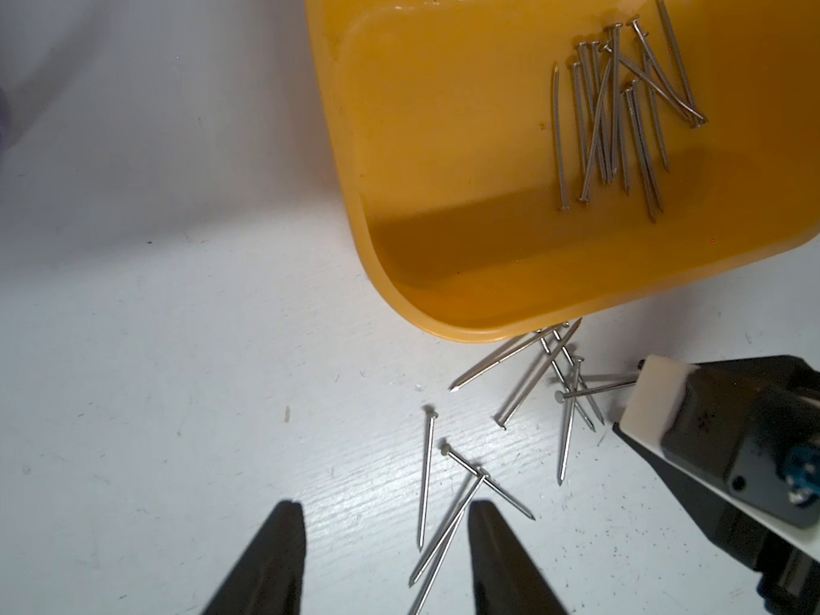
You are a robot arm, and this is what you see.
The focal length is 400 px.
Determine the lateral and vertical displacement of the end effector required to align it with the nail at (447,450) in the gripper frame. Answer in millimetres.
Move 31 millimetres to the right and 86 millimetres down.
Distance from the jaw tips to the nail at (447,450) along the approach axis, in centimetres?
About 9.8 centimetres along the axis.
